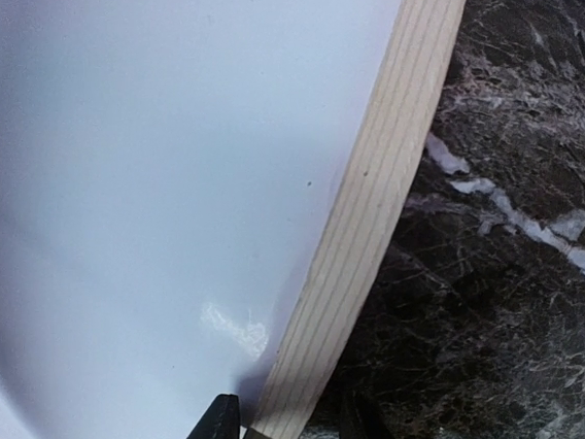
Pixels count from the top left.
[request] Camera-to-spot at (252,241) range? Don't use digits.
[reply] Nine centimetres
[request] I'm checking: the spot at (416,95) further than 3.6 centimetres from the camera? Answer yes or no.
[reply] Yes
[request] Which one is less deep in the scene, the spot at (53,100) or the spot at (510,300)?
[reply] The spot at (510,300)
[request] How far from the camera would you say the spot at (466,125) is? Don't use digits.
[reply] Eight centimetres
